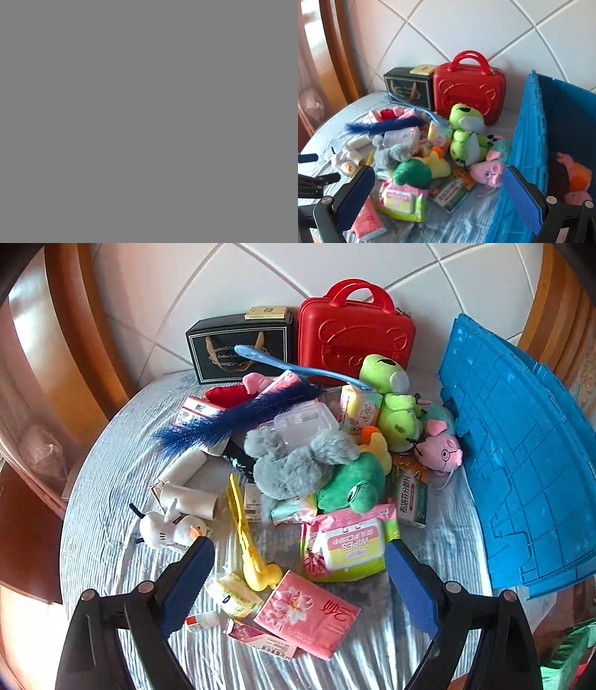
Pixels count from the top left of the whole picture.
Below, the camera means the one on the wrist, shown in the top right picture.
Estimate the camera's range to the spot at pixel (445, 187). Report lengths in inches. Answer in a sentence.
Relative to the camera, the spot at pixel (445, 187) sits at a depth of 17.0 inches.
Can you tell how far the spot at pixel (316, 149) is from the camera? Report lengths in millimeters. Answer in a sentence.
The spot at pixel (316, 149) is at a depth of 562 millimeters.
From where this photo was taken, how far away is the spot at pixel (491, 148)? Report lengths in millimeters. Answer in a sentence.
The spot at pixel (491, 148) appears at a camera distance of 483 millimeters.
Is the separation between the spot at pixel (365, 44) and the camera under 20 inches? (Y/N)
N
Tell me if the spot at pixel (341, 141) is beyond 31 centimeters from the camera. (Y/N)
Y
